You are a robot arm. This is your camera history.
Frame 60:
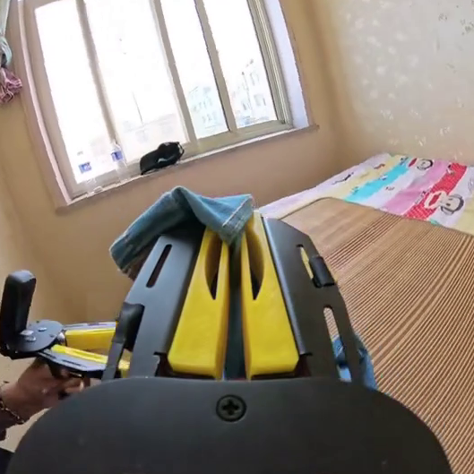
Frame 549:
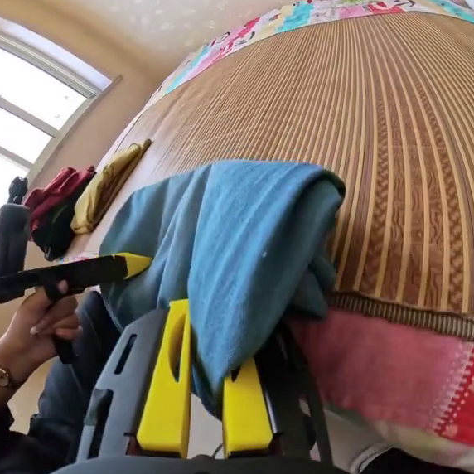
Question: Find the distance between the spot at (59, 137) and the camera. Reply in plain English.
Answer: Relative to the camera, the spot at (59, 137) sits at a depth of 126.9cm.

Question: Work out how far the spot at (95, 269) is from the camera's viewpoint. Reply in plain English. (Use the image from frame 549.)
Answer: The spot at (95, 269) is at a depth of 20.2cm.

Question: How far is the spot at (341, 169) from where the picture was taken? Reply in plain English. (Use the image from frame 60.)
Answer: Along the camera's viewing axis, the spot at (341, 169) is 184.8cm out.

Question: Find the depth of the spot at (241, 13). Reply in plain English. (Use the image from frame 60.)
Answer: The distance between the lens and the spot at (241, 13) is 141.6cm.

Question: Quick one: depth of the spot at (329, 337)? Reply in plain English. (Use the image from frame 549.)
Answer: In camera coordinates, the spot at (329, 337) has a depth of 12.2cm.

